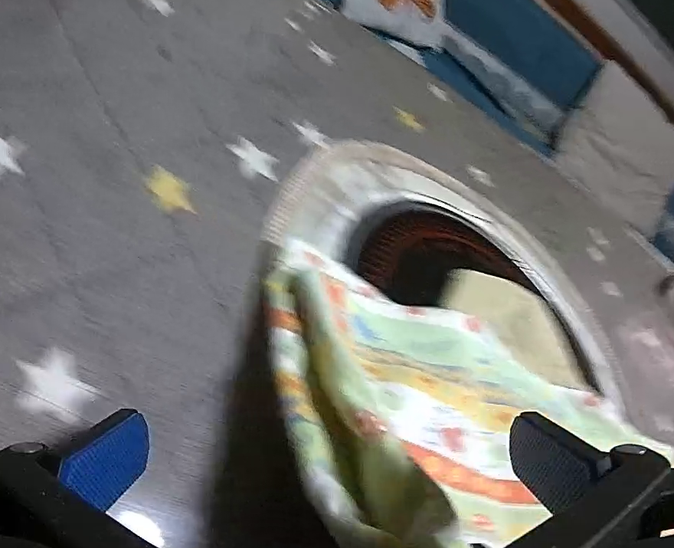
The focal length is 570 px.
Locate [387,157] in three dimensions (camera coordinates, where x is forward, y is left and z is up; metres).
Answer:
(0.385, -0.034, 0.080)

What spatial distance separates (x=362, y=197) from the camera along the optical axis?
0.337m

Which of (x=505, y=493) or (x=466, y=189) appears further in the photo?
(x=466, y=189)

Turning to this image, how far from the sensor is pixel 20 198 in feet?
0.628

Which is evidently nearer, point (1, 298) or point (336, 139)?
point (1, 298)

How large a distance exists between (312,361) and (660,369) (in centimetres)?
43.2

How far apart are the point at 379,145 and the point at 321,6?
19.8 centimetres

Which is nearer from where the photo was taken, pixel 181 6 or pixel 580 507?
pixel 580 507

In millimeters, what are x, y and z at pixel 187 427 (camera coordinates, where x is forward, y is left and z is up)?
(182, 50, -51)

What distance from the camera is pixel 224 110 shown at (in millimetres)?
302

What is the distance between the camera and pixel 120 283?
0.199 meters

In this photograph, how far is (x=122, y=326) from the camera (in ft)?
0.622

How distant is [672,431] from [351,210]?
0.348m

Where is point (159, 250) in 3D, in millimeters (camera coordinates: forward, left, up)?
(220, 71, 9)

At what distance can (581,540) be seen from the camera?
0.224ft

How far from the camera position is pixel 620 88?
1.841 metres

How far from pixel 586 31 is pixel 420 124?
2.135m

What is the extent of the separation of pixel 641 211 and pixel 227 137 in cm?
214.7

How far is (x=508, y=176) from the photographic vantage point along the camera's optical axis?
1.662 feet

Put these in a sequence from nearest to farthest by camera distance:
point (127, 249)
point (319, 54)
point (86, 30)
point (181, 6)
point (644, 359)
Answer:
point (127, 249), point (86, 30), point (181, 6), point (319, 54), point (644, 359)

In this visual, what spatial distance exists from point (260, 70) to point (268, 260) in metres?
0.163

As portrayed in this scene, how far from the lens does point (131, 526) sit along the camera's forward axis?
5.91 inches

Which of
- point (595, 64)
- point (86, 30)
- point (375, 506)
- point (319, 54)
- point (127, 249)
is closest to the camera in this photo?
point (375, 506)
